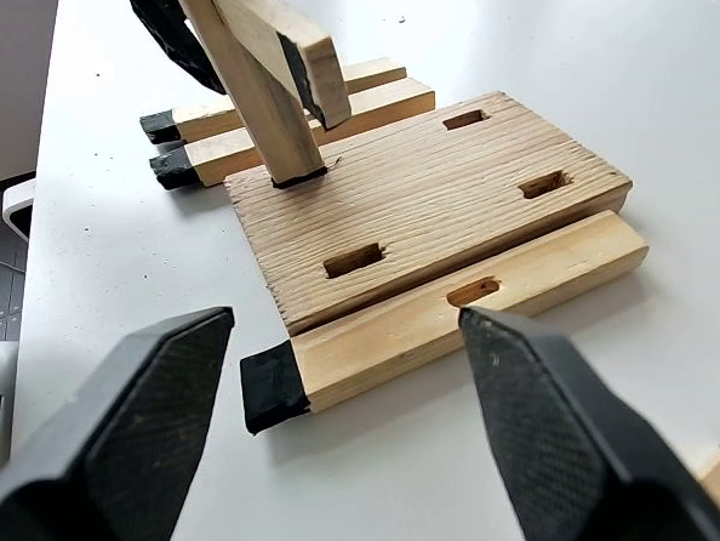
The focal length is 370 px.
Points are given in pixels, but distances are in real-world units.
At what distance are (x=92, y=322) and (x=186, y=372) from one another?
0.606 feet

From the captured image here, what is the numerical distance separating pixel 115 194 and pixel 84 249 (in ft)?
0.183

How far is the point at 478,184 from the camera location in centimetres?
21.2

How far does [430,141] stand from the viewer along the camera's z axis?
24.3cm

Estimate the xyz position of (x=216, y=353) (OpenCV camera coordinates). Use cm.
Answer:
(-3.5, 2.0, 8.9)

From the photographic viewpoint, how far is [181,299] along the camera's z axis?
0.719 ft

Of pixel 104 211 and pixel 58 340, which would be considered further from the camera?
pixel 104 211

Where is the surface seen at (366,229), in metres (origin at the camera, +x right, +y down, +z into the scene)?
(0.004, -0.022, 0.199)

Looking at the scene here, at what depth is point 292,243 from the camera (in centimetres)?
19.8

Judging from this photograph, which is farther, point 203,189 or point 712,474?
point 203,189

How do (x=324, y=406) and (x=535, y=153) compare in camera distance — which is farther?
(x=535, y=153)

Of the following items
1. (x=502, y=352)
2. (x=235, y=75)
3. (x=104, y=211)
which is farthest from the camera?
(x=104, y=211)

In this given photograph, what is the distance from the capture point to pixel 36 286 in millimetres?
234

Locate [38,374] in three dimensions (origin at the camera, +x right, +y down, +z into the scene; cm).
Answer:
(-17.4, 5.6, 19.5)

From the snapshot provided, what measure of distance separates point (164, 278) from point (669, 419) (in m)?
0.274

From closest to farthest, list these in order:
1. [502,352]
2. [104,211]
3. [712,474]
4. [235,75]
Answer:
[502,352] → [712,474] → [235,75] → [104,211]

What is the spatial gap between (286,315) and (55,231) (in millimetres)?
211

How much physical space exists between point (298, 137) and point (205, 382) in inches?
6.46

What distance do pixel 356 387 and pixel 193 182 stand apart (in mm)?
203

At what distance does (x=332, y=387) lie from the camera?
156mm

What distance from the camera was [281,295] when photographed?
179 millimetres

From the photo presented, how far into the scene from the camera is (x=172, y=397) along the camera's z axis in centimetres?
6.9

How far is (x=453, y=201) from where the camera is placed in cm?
20.5
